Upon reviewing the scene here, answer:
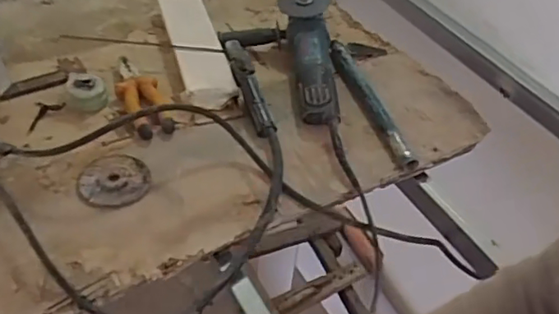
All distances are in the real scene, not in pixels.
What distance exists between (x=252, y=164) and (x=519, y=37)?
0.59 m

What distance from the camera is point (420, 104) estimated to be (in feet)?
3.08

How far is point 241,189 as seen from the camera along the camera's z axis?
80.1 centimetres

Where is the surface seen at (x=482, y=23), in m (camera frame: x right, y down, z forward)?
(0.380, -0.251, 1.090)

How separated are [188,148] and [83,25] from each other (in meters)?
0.36

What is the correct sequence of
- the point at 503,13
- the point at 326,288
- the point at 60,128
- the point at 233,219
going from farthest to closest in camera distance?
the point at 326,288 → the point at 503,13 → the point at 60,128 → the point at 233,219

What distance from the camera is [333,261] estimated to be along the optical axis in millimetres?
1700

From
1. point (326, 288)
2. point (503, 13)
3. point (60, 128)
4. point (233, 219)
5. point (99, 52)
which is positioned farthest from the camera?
point (326, 288)

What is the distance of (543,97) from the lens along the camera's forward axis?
1.05 m

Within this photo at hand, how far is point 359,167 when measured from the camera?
0.83 meters

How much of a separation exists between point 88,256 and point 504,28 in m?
0.83

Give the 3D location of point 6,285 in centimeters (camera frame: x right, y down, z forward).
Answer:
(-31.8, 15.0, 67.8)

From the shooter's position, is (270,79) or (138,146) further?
(270,79)

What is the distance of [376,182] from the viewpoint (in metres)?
0.83

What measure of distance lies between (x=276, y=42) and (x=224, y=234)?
1.276 ft

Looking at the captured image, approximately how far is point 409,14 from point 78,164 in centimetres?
71.2

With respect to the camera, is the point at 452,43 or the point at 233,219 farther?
the point at 452,43

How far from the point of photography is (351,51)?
3.304 ft

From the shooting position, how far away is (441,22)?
114.4 centimetres

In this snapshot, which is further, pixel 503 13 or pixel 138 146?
pixel 503 13

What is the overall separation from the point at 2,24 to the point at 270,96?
0.50 metres

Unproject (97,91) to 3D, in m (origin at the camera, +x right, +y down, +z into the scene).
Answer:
(-0.273, -0.098, 0.873)

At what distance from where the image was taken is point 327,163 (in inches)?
33.33
